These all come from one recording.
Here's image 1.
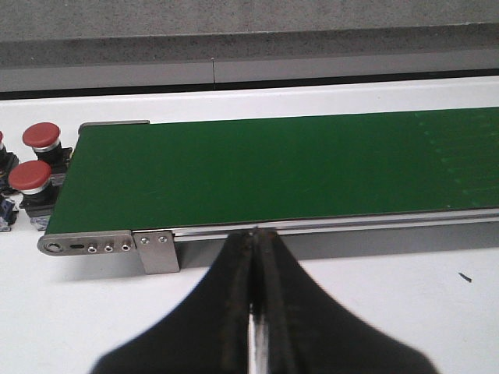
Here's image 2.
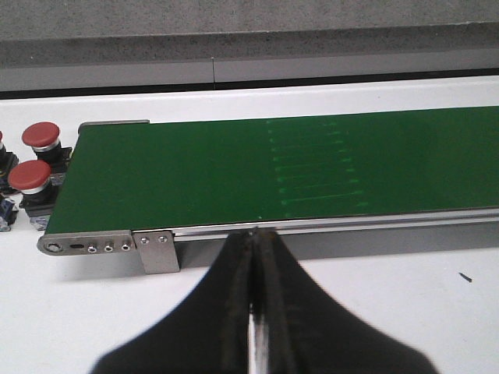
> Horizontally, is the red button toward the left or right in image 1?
Left
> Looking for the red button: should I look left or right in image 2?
Left
